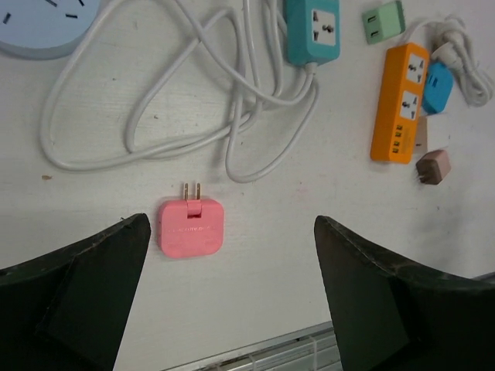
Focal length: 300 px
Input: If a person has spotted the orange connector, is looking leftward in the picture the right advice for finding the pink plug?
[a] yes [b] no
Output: [a]
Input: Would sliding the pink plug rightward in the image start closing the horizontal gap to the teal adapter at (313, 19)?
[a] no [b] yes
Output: [b]
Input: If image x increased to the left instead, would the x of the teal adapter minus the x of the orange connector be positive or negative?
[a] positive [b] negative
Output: [a]
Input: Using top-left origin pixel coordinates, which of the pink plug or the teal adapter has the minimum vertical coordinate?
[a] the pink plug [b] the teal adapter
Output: [b]
